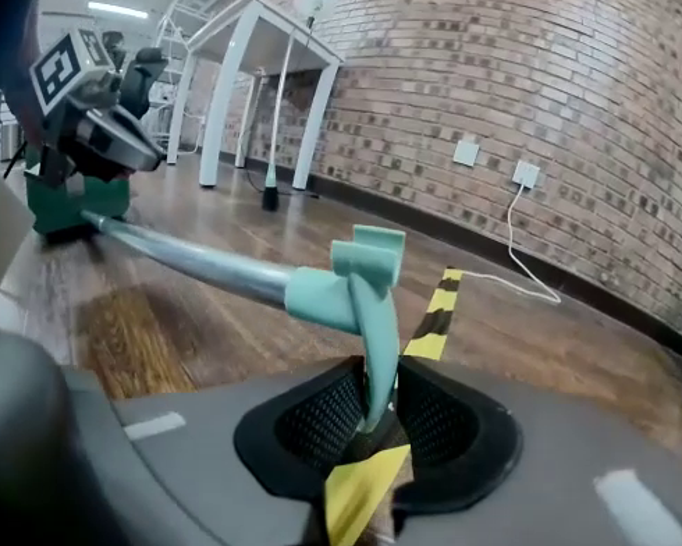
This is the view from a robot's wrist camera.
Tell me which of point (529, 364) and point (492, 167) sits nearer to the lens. point (529, 364)
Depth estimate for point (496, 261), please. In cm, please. 69.8
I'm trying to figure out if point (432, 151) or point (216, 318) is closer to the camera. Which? point (216, 318)
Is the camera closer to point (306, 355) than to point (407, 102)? Yes.
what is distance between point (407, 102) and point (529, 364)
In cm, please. 102.8
